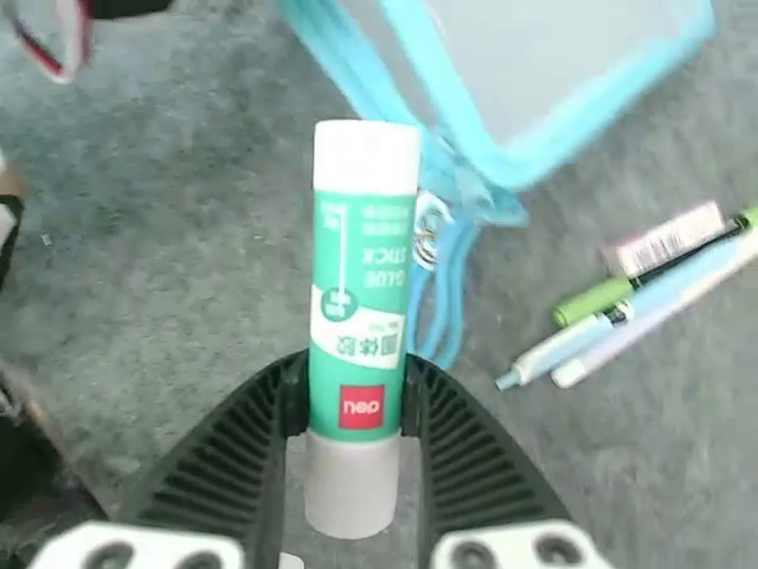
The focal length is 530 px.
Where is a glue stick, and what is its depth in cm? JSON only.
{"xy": [364, 159], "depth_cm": 10.6}
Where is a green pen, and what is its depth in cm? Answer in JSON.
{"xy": [614, 289], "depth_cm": 27.3}
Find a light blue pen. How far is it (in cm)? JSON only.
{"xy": [561, 346], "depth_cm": 26.6}
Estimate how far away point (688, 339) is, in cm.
28.6
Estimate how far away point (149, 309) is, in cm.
24.6
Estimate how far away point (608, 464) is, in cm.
28.0
